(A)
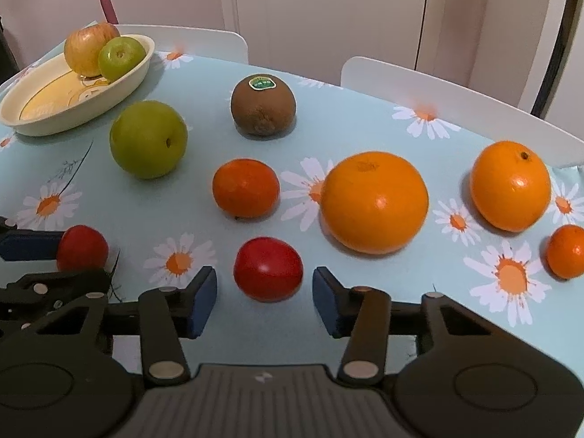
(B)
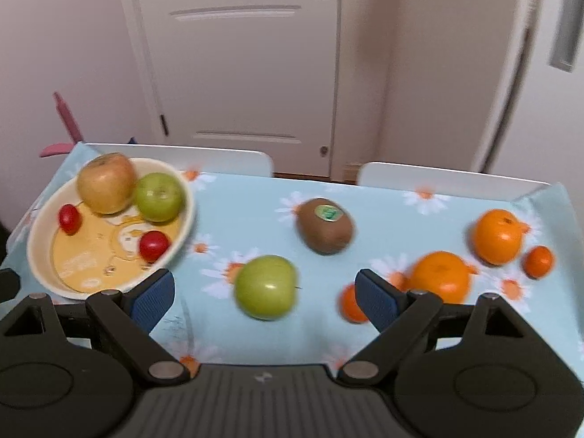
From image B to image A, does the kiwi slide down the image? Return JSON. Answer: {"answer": "no"}
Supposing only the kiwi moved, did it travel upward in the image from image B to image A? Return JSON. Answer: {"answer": "yes"}
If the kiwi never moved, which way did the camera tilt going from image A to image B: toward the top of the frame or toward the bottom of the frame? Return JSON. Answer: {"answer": "toward the top of the frame"}
